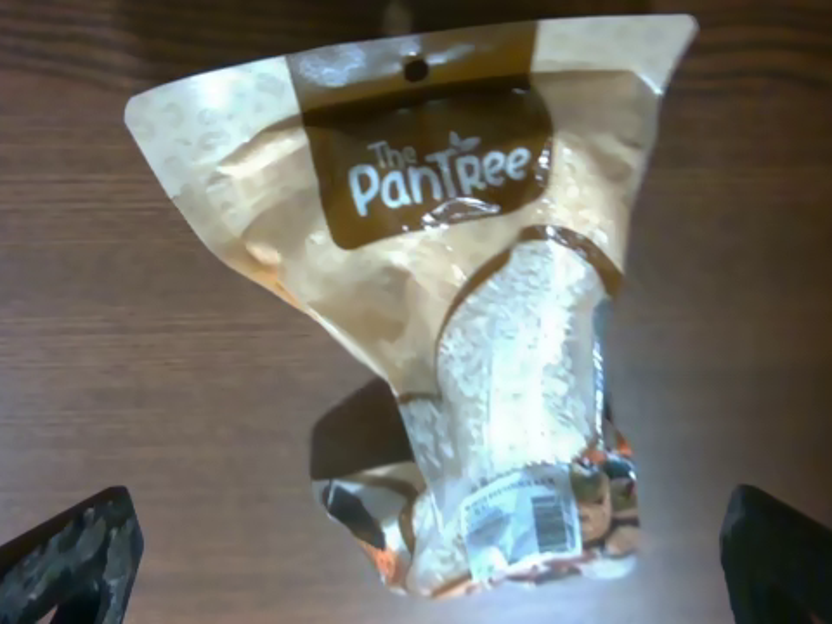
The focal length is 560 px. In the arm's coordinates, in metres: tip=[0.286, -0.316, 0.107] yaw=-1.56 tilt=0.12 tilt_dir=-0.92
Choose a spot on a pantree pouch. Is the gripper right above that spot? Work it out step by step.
Pantree pouch: at (458, 330)
Spot straight below the gripper: (411, 338)
Error right in the image ≈ 0.015 m
Error up in the image ≈ 0.000 m
Image right, in the arm's axes = (cos(yaw), sin(yaw)) = (cos(-1.56), sin(-1.56)) = (0.011, -1.000)
Image up, in the arm's axes = (-sin(yaw), cos(yaw)) = (1.000, 0.011)
Move = error right * image right + error up * image up = 0.015 * (0.011, -1.000) + 0.000 * (1.000, 0.011) = (0.000, -0.015) m
Target = tip + move = (0.286, -0.316) + (0.000, -0.015) = (0.286, -0.331) m
Length of the move = sqrt(0.000^2 + (-0.015)^2) = 0.015 m
Lined up (within 0.02 m)? 0.015 < 0.02, so yes
